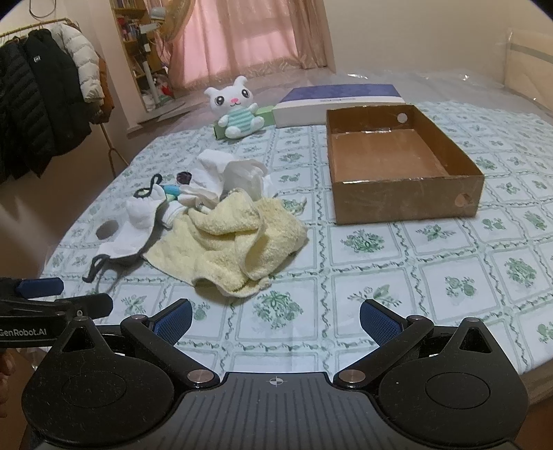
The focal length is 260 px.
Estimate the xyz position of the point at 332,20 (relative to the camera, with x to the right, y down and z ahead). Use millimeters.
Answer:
(303, -1182, 1006)

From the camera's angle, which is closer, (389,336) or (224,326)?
(389,336)

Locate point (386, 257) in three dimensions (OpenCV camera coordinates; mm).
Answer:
(127, 21, 277)

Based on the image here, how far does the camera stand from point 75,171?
3.881 ft

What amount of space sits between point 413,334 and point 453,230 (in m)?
0.272

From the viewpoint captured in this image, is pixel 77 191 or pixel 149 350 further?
pixel 77 191

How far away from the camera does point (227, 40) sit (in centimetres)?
166.7

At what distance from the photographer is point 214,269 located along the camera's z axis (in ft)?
0.916

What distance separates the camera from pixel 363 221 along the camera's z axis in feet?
1.073

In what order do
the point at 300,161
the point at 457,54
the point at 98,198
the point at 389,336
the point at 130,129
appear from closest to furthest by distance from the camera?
the point at 389,336
the point at 300,161
the point at 98,198
the point at 457,54
the point at 130,129

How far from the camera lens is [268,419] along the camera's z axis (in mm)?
47

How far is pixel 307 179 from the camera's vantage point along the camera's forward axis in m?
0.437

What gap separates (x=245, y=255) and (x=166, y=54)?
7.890ft

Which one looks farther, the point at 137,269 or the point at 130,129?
the point at 130,129

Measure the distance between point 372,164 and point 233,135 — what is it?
38.2 cm

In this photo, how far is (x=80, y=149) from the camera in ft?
3.862

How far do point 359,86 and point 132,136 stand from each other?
5.222ft

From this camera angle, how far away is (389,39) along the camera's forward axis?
102.2cm

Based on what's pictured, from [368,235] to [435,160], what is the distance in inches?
9.71

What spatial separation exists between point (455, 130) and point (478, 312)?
505mm

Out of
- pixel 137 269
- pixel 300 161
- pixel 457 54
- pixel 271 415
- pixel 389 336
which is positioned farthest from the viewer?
pixel 457 54

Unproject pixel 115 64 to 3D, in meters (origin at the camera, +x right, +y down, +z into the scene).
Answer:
(-1.141, -1.238, 1.252)

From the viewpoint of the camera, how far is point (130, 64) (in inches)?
55.47
